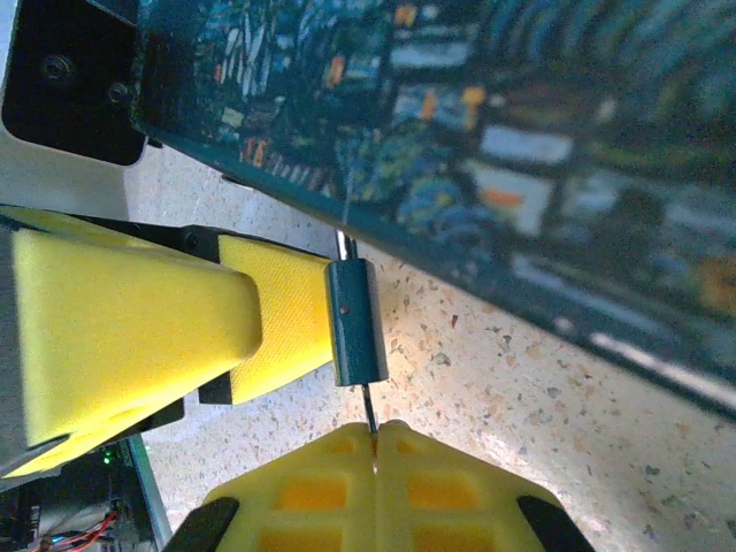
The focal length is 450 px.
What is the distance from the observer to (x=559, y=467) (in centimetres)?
10.0

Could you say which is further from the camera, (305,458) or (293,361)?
(293,361)

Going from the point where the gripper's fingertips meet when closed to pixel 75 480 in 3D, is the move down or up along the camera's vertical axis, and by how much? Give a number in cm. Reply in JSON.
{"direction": "down", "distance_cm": 13.8}

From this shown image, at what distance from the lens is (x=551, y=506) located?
0.061m

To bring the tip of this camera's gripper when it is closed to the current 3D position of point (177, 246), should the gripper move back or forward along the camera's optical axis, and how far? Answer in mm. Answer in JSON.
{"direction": "forward", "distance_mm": 67}

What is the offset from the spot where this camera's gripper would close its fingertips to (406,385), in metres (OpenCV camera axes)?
(0.010, -0.002, 0.047)

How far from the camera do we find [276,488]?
0.067 m

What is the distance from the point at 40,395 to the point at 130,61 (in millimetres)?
112

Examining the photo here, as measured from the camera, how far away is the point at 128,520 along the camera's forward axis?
37.5 centimetres

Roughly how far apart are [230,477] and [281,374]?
0.135m

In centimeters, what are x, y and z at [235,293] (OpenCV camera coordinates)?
(-2.4, 0.2, 8.0)

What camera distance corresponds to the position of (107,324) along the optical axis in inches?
2.84

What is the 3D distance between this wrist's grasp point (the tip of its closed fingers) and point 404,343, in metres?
0.052

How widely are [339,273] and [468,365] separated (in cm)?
5.0

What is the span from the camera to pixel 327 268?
0.310 ft

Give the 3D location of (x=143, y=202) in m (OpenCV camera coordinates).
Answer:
(-0.228, -0.078, 0.450)

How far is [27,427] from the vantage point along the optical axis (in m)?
0.069

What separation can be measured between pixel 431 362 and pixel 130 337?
8.4 centimetres

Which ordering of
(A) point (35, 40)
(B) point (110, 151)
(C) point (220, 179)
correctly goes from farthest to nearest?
(C) point (220, 179) → (B) point (110, 151) → (A) point (35, 40)

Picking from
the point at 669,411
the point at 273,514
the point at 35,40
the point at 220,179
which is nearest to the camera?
the point at 273,514

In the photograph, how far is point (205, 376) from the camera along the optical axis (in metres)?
0.078

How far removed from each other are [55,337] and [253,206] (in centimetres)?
17.7

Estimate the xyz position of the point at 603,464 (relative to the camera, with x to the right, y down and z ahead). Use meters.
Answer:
(0.049, 0.038, 0.093)

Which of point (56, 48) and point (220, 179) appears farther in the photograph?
point (220, 179)

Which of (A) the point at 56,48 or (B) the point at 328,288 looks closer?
(B) the point at 328,288

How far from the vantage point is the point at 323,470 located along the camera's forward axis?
2.83 inches
